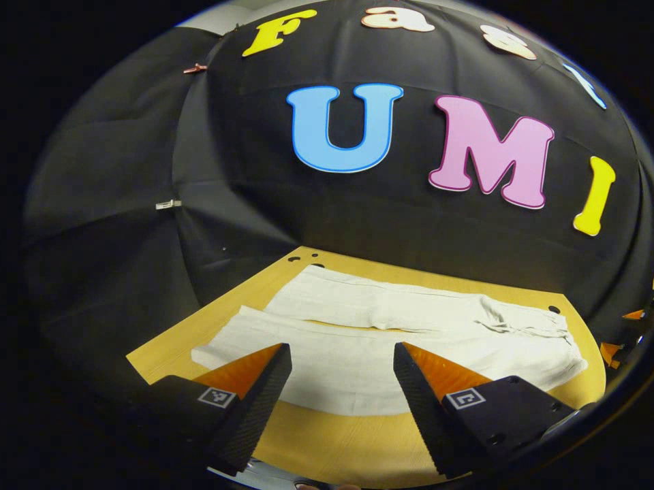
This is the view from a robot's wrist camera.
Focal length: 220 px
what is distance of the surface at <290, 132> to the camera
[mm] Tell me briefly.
Relative to the camera, the surface at <290, 132> sits at a depth of 571 mm.

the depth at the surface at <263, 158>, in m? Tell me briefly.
Looking through the camera, the surface at <263, 158> is about 0.658 m away.

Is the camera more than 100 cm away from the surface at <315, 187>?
no

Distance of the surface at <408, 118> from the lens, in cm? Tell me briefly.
The camera is separated from the surface at <408, 118> by 43.3 cm.

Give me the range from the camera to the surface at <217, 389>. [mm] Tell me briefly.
In this image, the depth of the surface at <217, 389> is roughly 74 mm.

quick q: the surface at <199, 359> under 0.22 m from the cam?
no

